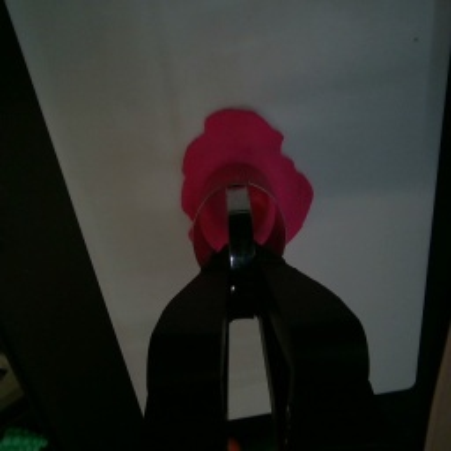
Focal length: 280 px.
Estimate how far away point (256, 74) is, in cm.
18.7
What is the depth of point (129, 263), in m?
0.229
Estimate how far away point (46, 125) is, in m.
0.193
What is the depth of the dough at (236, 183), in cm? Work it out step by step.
Physical span ~ 9.1 cm
Edge pixels: (181, 192), (301, 173)
Span in the image = sqrt((301 - 181)**2 + (192 - 173)**2) = 121 px
Depth = focal length * physical span / span in the image = 280 * 9.1 / 121 = 21.1 cm
